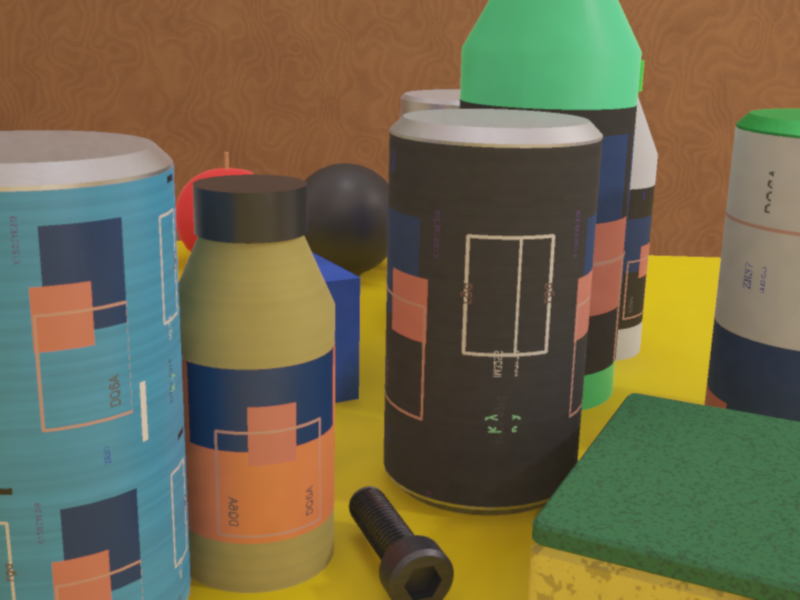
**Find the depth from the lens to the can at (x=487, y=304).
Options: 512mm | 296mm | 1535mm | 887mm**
296mm

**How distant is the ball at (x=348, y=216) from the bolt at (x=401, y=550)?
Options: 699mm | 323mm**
323mm

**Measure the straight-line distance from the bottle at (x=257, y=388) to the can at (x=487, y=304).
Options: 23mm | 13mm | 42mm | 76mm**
76mm

